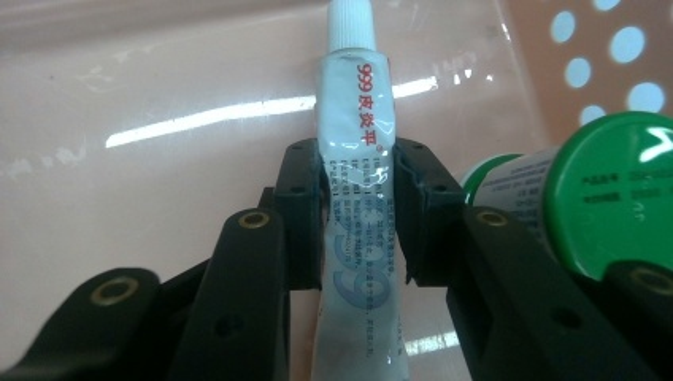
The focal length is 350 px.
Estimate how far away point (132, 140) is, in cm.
11.2
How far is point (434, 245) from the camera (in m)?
0.080
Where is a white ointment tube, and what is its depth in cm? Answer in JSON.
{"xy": [354, 143], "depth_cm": 9.1}
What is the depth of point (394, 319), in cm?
9.2
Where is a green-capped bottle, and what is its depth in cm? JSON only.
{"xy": [611, 191], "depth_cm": 6.6}
